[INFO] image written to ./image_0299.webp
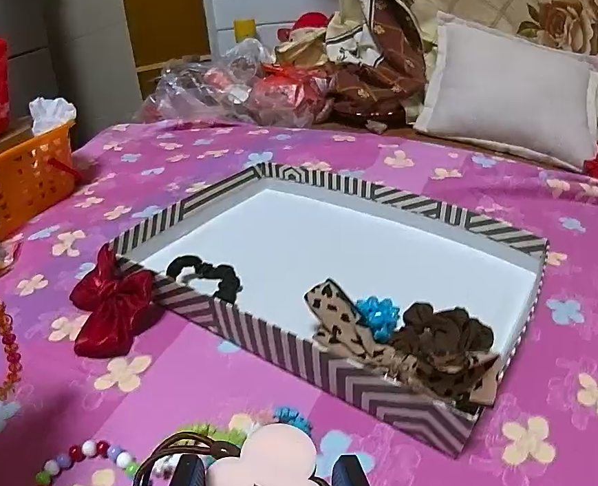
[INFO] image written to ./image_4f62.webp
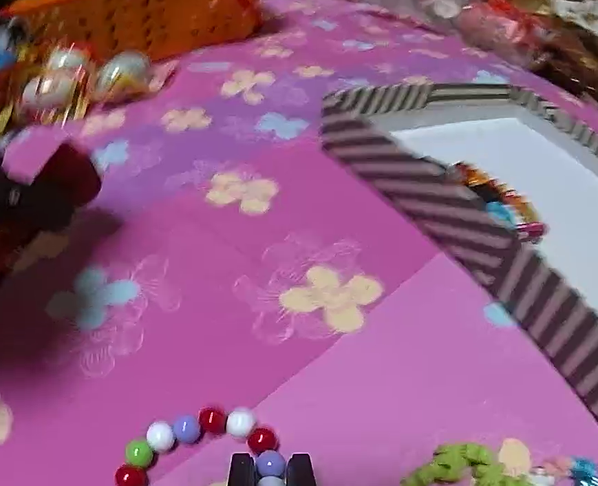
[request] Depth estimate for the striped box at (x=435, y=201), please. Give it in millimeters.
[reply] 199 millimetres
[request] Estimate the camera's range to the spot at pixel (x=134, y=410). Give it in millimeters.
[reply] 133 millimetres
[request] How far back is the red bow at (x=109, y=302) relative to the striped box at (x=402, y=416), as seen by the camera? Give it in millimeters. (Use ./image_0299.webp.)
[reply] 101 millimetres
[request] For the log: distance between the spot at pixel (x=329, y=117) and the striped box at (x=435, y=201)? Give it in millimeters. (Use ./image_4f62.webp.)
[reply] 91 millimetres
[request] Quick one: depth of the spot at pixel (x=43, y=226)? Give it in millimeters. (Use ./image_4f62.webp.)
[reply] 157 millimetres
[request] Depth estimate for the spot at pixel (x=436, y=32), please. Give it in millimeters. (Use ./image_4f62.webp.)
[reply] 700 millimetres
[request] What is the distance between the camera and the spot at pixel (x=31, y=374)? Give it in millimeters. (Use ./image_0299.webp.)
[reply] 269 millimetres
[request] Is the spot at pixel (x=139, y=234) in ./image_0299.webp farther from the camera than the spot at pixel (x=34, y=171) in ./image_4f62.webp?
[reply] yep
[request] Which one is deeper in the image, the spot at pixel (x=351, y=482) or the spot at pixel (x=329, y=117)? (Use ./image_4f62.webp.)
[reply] the spot at pixel (x=329, y=117)
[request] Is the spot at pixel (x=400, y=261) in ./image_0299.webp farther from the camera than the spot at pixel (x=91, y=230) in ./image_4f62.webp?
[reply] yep
